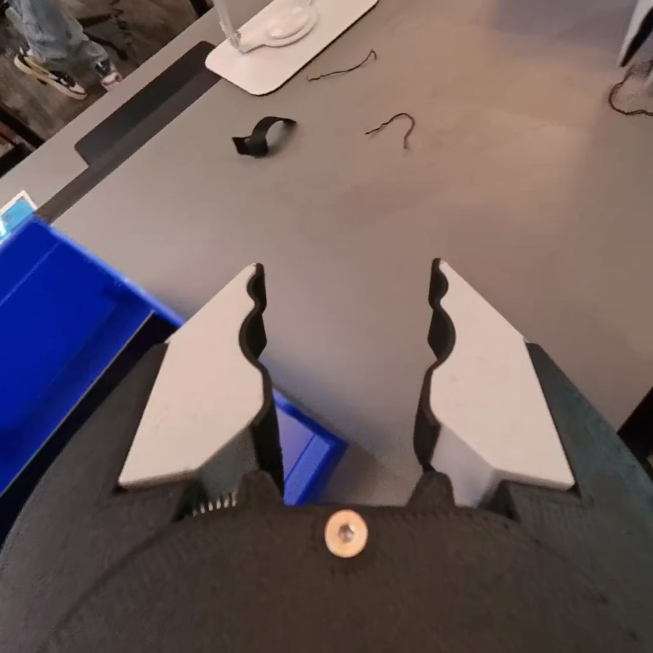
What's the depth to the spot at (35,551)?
approximately 5.7 centimetres
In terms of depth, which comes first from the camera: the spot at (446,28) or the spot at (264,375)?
the spot at (264,375)
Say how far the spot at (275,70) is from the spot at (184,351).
approximately 47.3 centimetres
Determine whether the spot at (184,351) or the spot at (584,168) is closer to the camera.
the spot at (184,351)
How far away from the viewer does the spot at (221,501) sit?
approximately 7.2 centimetres
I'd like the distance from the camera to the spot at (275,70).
approximately 41.8 centimetres
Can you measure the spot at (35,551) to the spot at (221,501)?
approximately 2.7 centimetres
